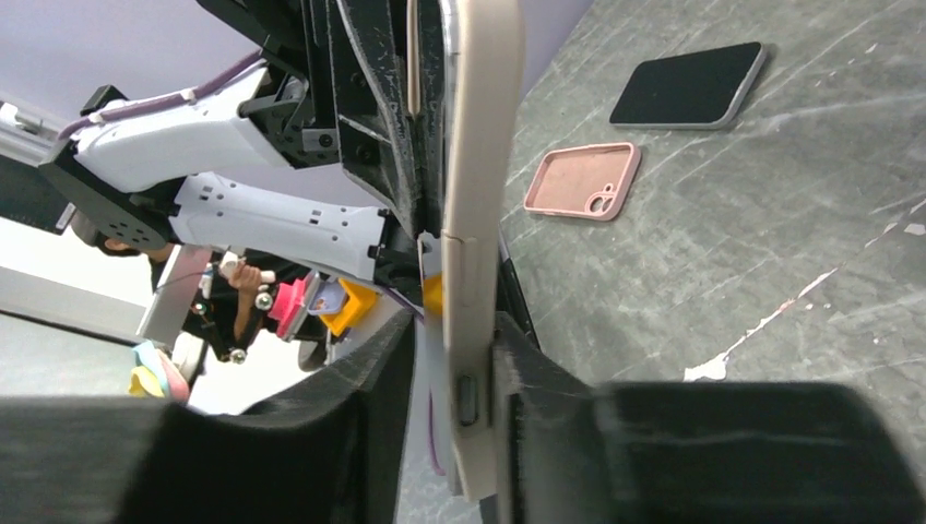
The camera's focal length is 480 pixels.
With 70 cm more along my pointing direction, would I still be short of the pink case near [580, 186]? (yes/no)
no
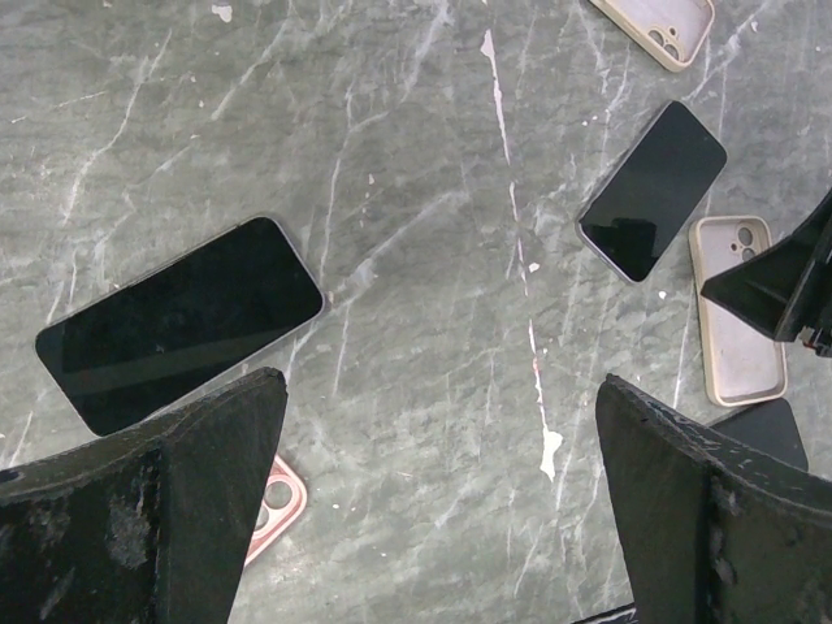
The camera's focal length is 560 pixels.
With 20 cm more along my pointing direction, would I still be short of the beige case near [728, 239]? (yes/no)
yes
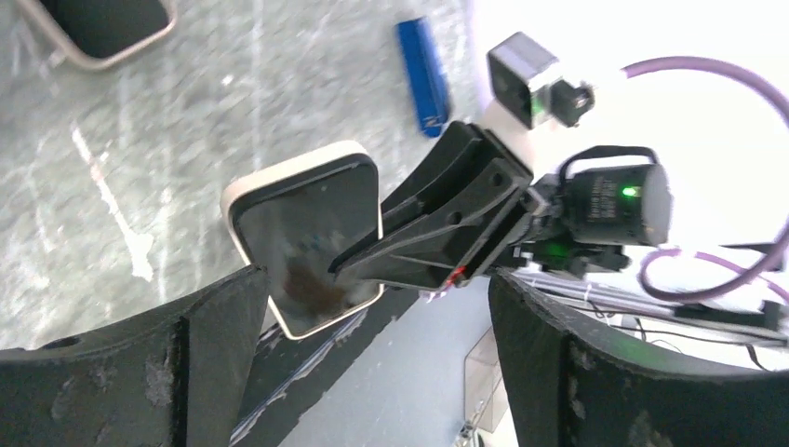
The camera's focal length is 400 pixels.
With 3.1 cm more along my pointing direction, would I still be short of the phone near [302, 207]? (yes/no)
yes
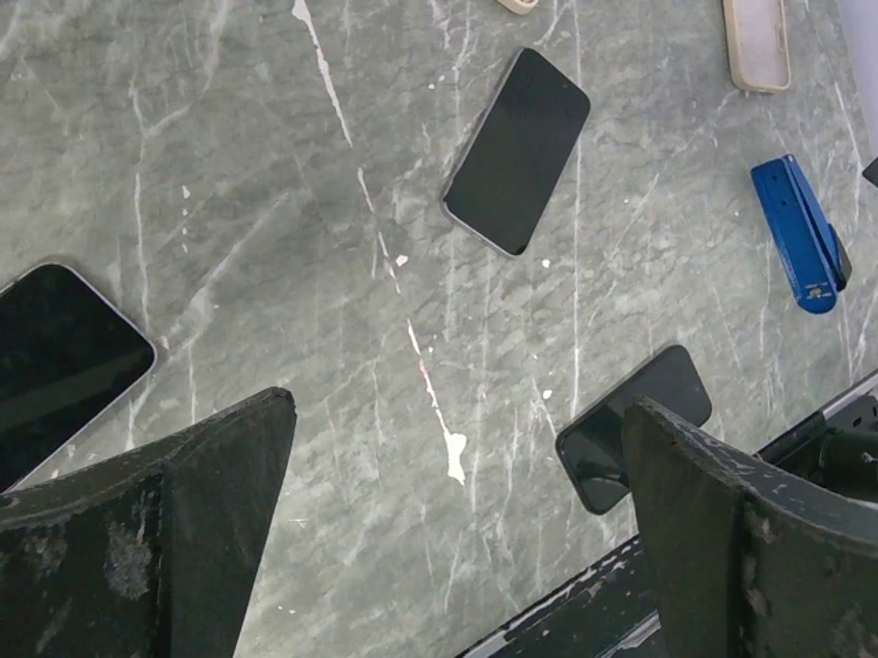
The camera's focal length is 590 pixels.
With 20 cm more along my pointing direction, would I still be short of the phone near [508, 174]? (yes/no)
yes
